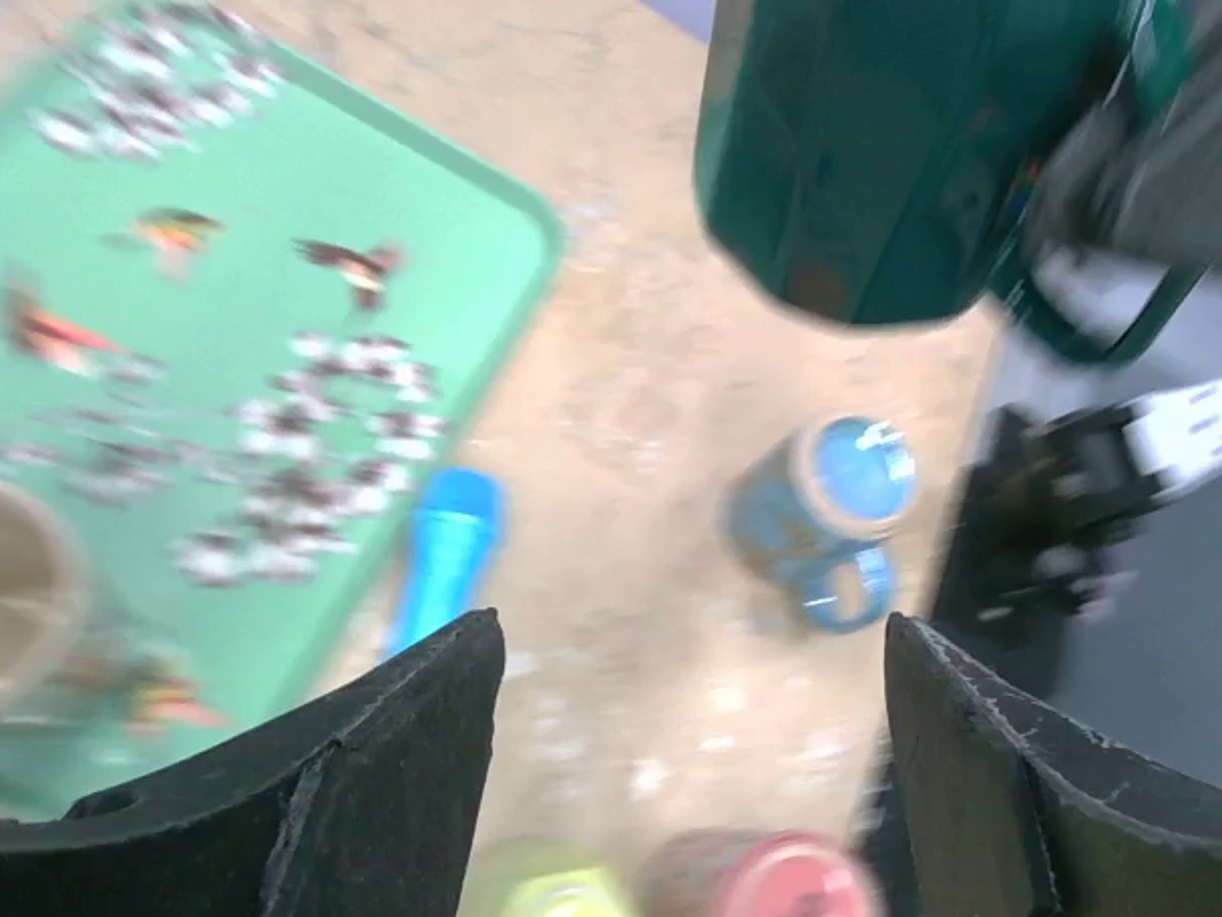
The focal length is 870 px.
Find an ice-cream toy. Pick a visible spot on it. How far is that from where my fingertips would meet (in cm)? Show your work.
Where the fingertips would meet: pixel (692, 632), depth ≈ 14.8 cm
Ice-cream toy: pixel (457, 521), depth ≈ 46.3 cm
Forward = object depth - fingertip depth = 46.3 - 14.8 = 31.5 cm
Right of the fingertips ≈ -14.3 cm
Down from the fingertips ≈ -0.7 cm
Total distance = sqrt(forward^2 + right^2 + down^2) = sqrt(31.5^2 + (-14.3)^2 + (-0.7)^2) = 34.6 cm
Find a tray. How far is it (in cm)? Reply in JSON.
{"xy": [13, 232], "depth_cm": 46.3}
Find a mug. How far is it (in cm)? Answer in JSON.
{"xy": [823, 497], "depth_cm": 48.7}
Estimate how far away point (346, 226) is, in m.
0.541
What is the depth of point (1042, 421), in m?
0.737
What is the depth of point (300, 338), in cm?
50.5
